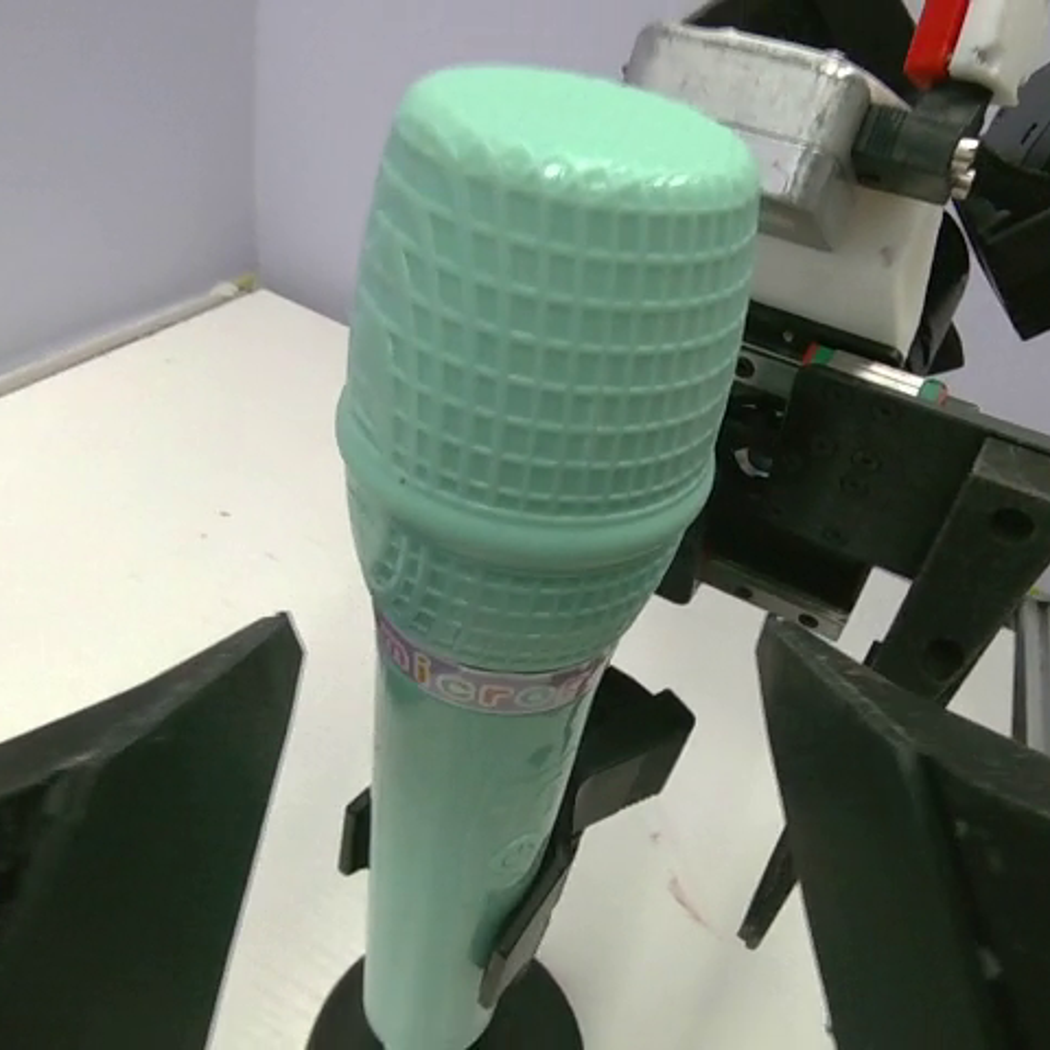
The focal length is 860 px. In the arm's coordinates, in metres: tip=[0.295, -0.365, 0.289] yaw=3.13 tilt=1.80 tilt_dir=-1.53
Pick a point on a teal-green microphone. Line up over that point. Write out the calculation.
Teal-green microphone: pixel (554, 267)
Going straight down, the gripper lands: below the image
Offset right in the image ≈ -0.011 m
Offset up in the image ≈ -0.029 m (measured in the arm's xy plane; from this camera angle, the point appears above the landing spot)
Image right, in the arm's axes = (cos(yaw), sin(yaw)) = (cos(3.13), sin(3.13)) = (-1.000, 0.012)
Image up, in the arm's axes = (-sin(yaw), cos(yaw)) = (-0.012, -1.000)
Move = offset right * image right + offset up * image up = -0.011 * (-1.000, 0.012) + (-0.029) * (-0.012, -1.000) = (0.011, 0.029) m
New position = tip + move = (0.295, -0.365) + (0.011, 0.029) = (0.306, -0.336) m
Length of the move = sqrt(0.011^2 + 0.029^2) = 0.031 m
Lined up before the move (within 0.02 m)? 0.031 >= 0.02, so no
